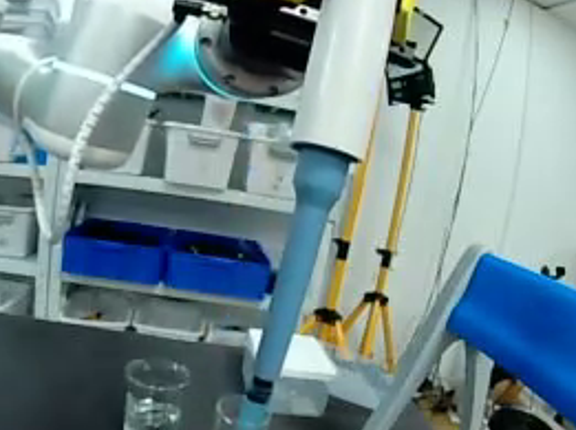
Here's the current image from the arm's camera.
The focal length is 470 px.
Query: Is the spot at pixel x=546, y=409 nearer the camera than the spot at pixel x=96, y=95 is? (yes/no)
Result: no
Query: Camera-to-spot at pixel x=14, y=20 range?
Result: 1.66 m
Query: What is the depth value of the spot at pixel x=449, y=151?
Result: 2.56 m
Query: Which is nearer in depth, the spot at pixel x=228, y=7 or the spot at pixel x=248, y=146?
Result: the spot at pixel x=228, y=7
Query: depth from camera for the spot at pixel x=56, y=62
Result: 0.35 m
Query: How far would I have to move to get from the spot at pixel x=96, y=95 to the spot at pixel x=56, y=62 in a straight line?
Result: 0.06 m
